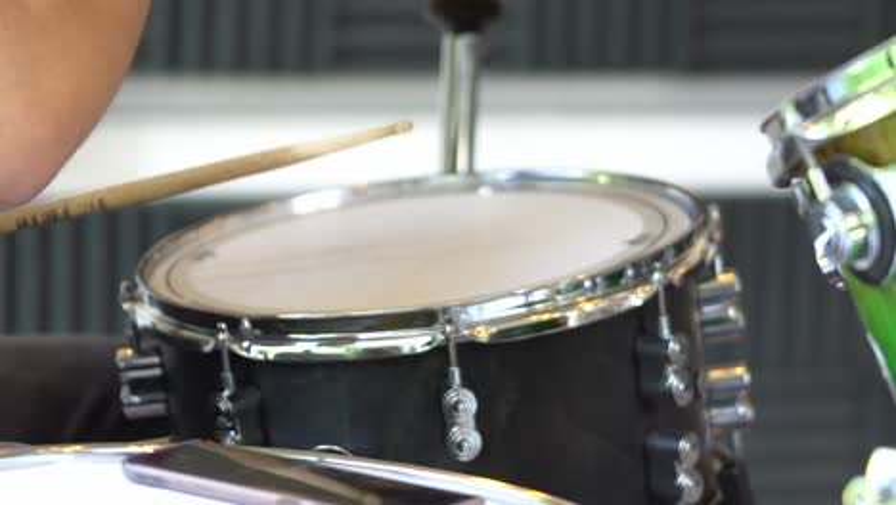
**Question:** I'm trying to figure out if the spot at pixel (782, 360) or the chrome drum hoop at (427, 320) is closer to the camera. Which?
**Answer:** The chrome drum hoop at (427, 320) is closer to the camera.

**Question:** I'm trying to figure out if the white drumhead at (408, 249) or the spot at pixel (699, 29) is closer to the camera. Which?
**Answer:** The white drumhead at (408, 249) is closer to the camera.

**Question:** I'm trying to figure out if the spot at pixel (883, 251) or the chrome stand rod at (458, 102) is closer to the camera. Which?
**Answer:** The spot at pixel (883, 251) is closer to the camera.

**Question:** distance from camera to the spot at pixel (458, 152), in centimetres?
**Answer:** Maybe 187.6 centimetres.

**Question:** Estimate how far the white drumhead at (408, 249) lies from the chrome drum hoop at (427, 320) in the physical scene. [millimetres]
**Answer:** That's roughly 199 millimetres.

